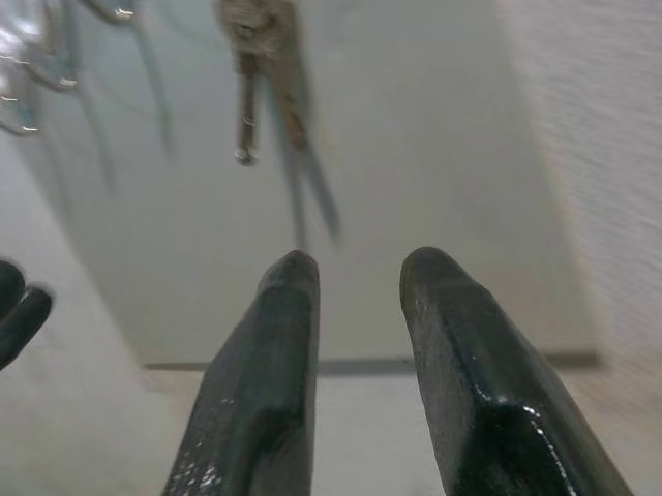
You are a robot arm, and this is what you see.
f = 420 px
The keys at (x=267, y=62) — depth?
0.126 metres
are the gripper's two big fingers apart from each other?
yes, there's a gap between them
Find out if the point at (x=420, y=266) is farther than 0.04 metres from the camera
yes
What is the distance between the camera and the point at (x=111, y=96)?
0.174 metres
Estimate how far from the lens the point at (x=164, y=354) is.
0.246 metres
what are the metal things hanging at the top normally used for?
opening locks
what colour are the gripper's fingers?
the gripper's fingers are black.
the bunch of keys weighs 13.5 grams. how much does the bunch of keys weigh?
the bunch of keys weighs 13.5 grams.
